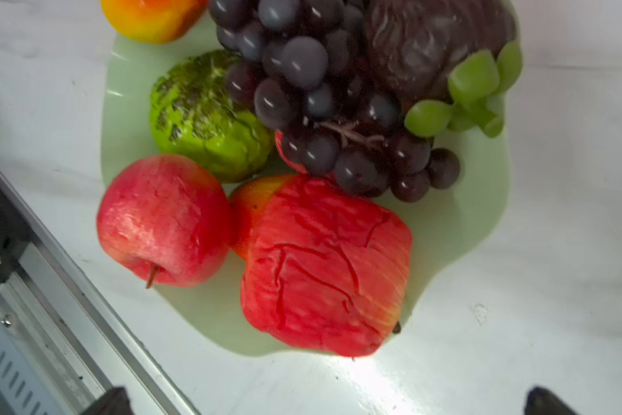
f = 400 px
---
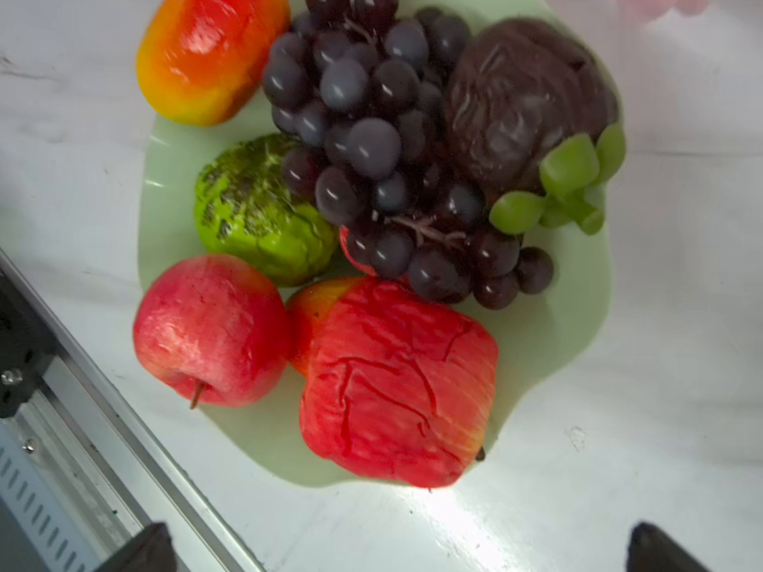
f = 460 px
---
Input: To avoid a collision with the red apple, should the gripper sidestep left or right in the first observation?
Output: right
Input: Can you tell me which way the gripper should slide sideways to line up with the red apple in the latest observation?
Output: left
